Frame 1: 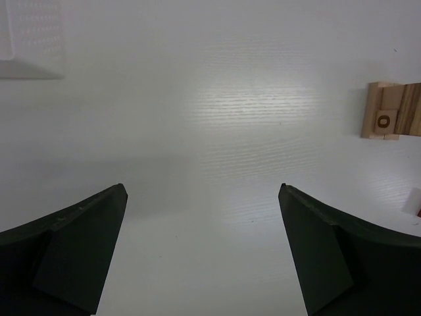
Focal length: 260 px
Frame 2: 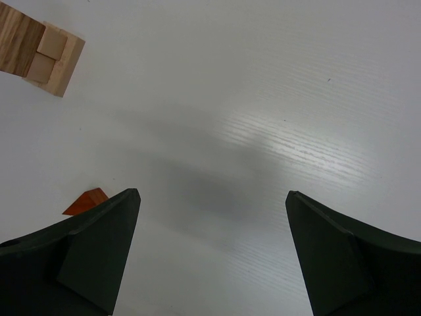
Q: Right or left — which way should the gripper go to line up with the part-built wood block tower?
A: left
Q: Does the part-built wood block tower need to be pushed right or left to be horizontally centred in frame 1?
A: left
